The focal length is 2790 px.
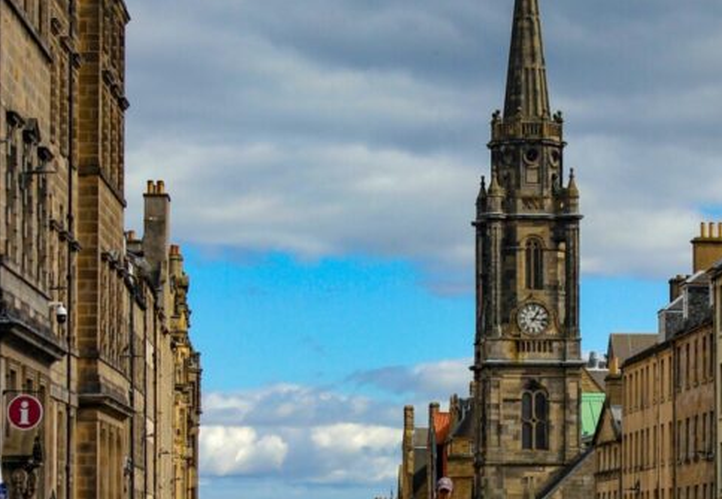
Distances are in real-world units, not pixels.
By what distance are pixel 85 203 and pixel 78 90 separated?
2.88 metres

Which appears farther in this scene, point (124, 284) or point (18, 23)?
point (124, 284)

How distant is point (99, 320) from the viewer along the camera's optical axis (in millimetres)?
69437

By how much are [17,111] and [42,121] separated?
16.0ft

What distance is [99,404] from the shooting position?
68.0 metres

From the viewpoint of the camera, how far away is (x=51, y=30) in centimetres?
6078

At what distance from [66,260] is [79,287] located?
555cm

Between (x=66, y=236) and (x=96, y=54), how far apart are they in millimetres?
8864

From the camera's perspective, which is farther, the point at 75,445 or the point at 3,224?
the point at 75,445

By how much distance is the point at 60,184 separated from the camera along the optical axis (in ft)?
205

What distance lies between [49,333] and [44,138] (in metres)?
4.95

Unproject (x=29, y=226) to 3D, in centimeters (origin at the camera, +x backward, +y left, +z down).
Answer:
(-5618, 666, -46)

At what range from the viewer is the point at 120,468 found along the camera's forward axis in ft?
238

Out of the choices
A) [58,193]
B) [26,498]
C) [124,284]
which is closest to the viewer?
[26,498]

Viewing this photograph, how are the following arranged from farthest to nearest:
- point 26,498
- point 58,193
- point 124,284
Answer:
1. point 124,284
2. point 58,193
3. point 26,498

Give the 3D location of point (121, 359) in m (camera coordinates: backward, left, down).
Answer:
(-78.18, 6.70, 3.07)

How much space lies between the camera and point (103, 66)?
72.4 m

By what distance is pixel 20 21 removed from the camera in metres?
53.4

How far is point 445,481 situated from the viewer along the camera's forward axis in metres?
30.4

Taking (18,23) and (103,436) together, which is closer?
(18,23)

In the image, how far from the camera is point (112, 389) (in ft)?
238

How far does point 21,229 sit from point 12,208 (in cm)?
155

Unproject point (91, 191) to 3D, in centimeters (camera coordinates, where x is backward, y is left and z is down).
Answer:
(-7035, 677, -144)
